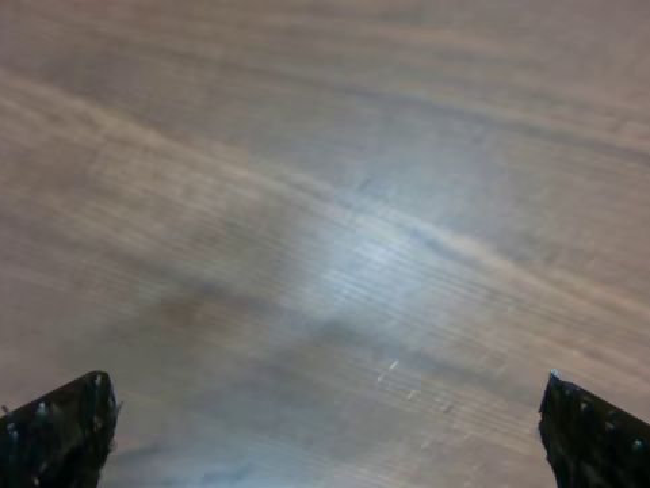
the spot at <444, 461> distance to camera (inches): 9.8
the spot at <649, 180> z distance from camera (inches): 10.8
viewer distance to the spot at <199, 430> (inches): 9.4
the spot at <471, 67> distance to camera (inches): 10.6
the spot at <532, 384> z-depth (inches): 10.1
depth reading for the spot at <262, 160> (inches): 9.9
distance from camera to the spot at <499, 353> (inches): 10.1
